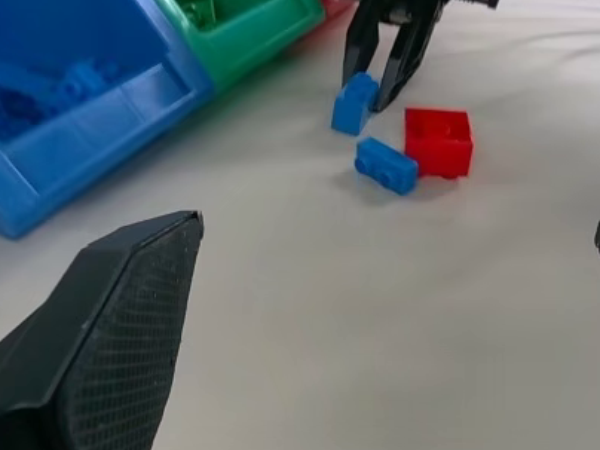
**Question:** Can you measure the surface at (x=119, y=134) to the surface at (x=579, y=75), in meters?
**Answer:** The distance is about 0.276 m.

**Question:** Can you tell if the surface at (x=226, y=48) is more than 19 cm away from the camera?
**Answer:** yes

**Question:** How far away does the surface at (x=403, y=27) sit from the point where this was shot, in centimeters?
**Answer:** 32.3 cm or so.

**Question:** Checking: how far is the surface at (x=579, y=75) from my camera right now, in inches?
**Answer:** About 13.7 in from the camera.

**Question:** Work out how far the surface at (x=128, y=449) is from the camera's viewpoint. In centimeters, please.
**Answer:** Depth: 7.3 cm.

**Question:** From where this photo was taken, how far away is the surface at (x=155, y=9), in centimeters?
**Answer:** Around 27.2 cm.

